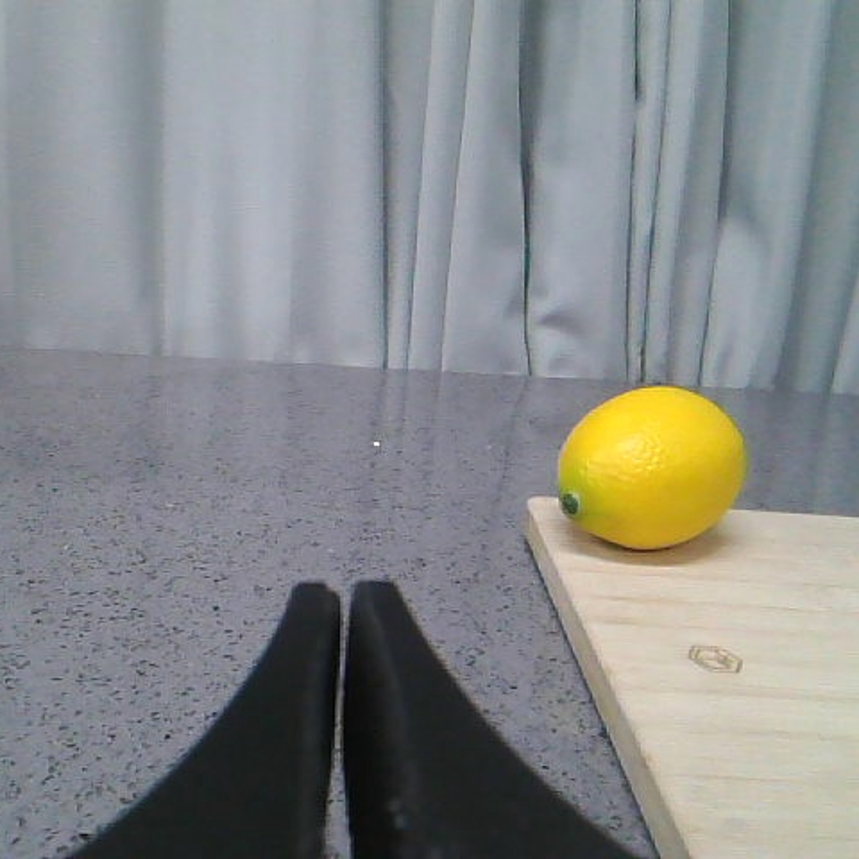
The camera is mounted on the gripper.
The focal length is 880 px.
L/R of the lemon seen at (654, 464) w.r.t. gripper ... right
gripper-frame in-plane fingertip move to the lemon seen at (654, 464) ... right 125 mm, down 77 mm
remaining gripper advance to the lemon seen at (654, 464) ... 219 mm
